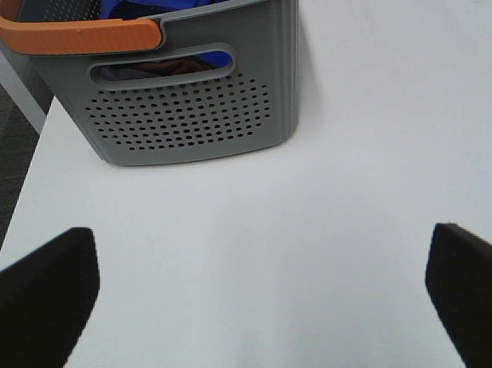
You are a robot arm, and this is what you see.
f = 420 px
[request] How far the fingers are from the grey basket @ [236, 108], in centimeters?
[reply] About 29.4 cm straight-line.
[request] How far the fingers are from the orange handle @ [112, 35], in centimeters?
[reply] About 24.9 cm straight-line.
